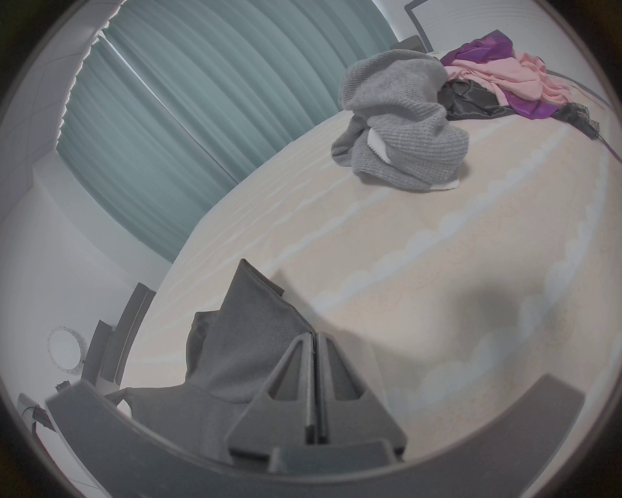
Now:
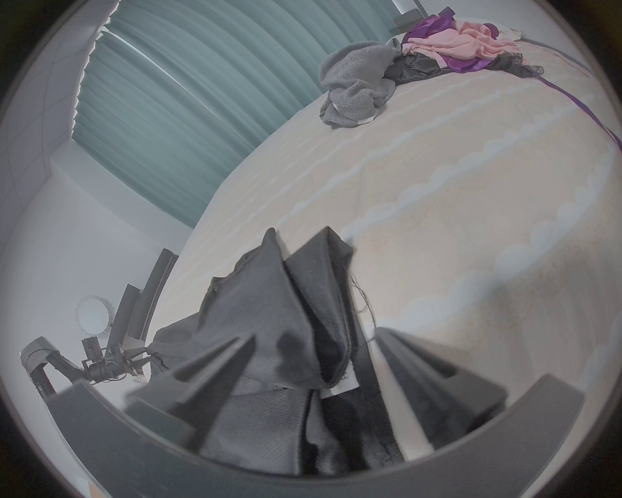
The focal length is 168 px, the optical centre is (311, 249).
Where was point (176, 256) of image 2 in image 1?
[152, 291]
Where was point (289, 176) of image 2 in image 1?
[294, 279]
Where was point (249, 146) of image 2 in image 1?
[234, 179]
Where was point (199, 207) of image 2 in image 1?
[179, 240]
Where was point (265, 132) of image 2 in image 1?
[252, 165]
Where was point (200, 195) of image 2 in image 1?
[180, 228]
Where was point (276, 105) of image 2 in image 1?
[265, 136]
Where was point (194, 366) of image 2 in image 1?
on the gripper
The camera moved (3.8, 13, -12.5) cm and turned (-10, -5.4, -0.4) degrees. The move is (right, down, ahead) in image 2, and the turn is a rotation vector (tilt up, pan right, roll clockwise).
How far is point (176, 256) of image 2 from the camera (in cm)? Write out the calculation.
In image 1: (152, 291)
Lens distortion: too large to triangulate
Depth by eye ≈ 193.3 cm
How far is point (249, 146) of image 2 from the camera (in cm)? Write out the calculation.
In image 1: (234, 179)
Lens distortion: too large to triangulate
Depth by eye ≈ 139.0 cm
